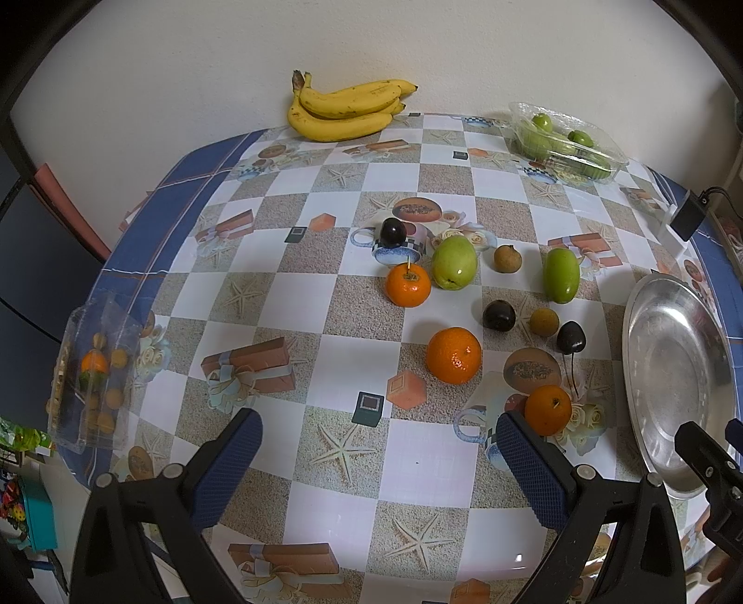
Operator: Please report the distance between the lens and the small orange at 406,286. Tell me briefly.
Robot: About 21.3 cm from the camera.
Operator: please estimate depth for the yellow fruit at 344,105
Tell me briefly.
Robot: 33.1 cm or so.
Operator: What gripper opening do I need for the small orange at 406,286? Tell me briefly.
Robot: I'd put it at 3.5 cm.
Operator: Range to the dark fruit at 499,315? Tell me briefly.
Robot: I'd estimate 20.4 cm.
